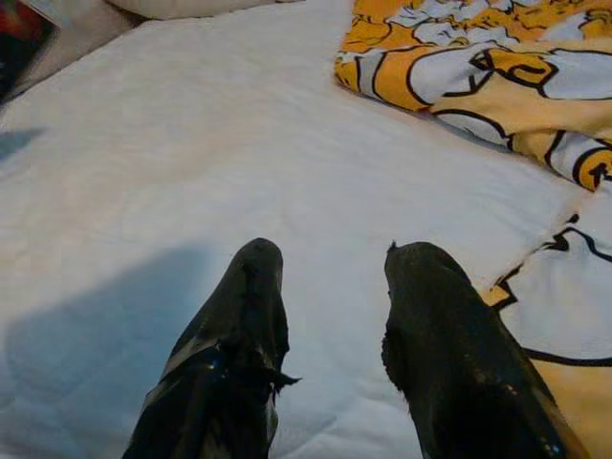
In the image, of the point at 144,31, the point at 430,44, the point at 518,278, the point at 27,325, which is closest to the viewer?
the point at 518,278

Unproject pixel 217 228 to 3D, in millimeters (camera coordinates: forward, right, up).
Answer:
(377, -87, -3)

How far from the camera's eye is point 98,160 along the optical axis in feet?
1.705

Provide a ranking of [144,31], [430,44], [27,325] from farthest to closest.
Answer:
[144,31]
[430,44]
[27,325]

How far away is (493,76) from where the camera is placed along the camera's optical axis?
0.396 m

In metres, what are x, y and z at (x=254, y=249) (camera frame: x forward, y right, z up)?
(0.097, -0.013, -0.006)

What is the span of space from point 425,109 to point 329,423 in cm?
36.1

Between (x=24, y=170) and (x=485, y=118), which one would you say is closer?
(x=485, y=118)

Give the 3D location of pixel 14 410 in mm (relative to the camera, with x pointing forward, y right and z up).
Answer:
(306, -235, -150)

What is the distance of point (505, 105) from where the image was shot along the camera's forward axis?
1.235 feet

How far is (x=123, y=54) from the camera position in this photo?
3.038ft

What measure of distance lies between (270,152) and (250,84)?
237mm

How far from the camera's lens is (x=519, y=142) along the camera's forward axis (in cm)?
36.6

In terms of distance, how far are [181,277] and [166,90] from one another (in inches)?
18.75

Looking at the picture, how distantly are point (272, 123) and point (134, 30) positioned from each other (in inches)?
34.90

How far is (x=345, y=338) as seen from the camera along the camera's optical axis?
0.276 m

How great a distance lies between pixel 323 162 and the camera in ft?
1.413

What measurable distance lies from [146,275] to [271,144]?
22.2 cm

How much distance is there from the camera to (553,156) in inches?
13.55

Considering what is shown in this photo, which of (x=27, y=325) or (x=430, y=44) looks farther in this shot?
(x=430, y=44)

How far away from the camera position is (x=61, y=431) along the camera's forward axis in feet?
0.967

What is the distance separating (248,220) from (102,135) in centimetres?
35.0

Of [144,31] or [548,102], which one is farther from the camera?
[144,31]
